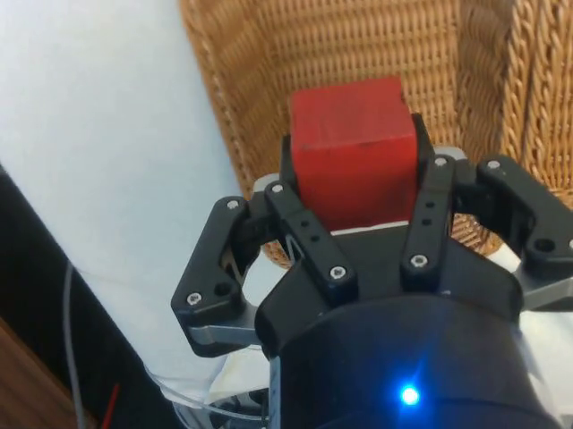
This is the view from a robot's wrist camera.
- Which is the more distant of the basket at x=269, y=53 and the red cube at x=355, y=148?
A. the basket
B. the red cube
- A. the basket
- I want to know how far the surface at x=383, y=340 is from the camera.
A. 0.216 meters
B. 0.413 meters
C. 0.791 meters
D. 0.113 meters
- D. 0.113 meters
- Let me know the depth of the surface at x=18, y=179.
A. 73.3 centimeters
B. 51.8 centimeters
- B. 51.8 centimeters
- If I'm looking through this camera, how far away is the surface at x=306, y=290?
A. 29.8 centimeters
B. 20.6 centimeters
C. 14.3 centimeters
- C. 14.3 centimeters
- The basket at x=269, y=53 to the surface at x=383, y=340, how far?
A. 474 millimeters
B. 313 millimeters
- B. 313 millimeters
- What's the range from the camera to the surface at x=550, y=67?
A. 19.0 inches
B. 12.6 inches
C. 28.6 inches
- B. 12.6 inches
